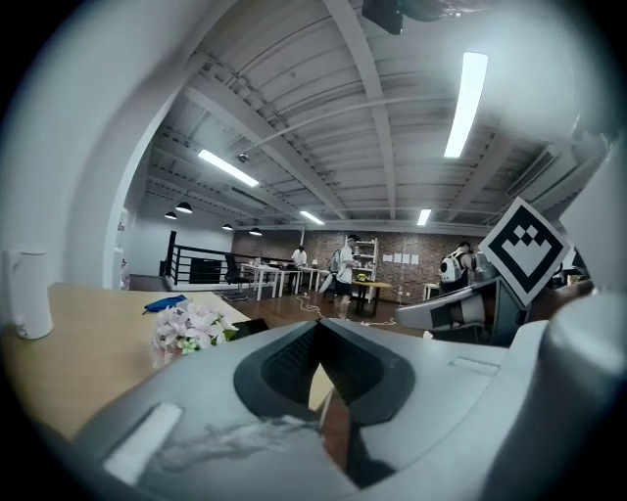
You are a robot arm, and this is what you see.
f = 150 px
1. When you look at this picture and think about how far things are from the camera, which would you say is nearer, the point at x=313, y=279 or the point at x=227, y=207?
The point at x=227, y=207
2. The point at x=360, y=133 is how far from the camera? In m, please.
1.79 m
3. the depth at the point at x=202, y=246? In m, please.
4.25 m
4. camera to the point at x=334, y=230 distance pls
In m, please.
5.52 m
5. Along the viewing direction, how far away is the point at x=412, y=211? In m, please.
3.95 m
6. The point at x=275, y=259: less than 3.4 m from camera?
Nope
